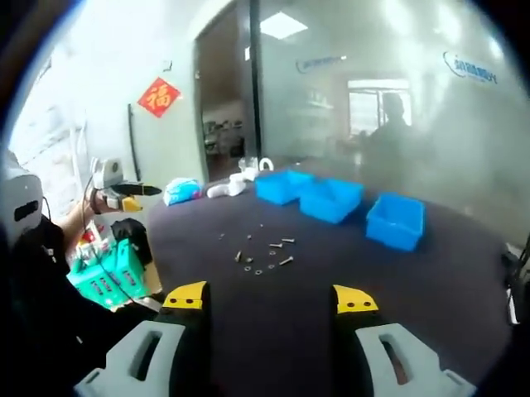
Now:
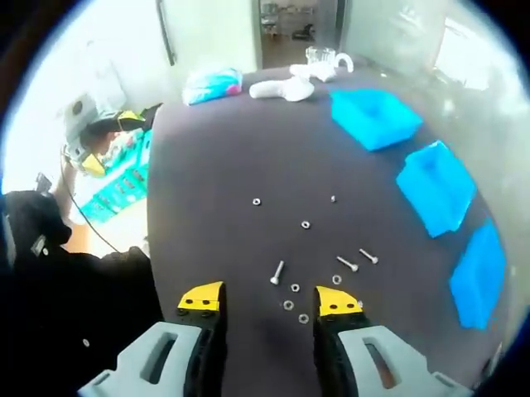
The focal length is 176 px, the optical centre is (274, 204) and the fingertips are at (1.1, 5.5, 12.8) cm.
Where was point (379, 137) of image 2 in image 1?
[287, 196]
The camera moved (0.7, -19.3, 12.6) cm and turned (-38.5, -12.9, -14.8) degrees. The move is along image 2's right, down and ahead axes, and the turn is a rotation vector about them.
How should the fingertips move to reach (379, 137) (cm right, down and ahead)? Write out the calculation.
In image 1: (287, 196)
Lens distortion: too large to triangulate
Depth ≈ 23.0 cm
Right of the camera ≈ 16.9 cm
Down from the camera ≈ -10.6 cm
From the fingertips = (right, down, depth) − fingertips = (16.9, -10.6, 23.0) − (1.1, 5.5, 12.8) = (15.8, -16.1, 10.2) cm
Would closing now pinch that exact spot? no
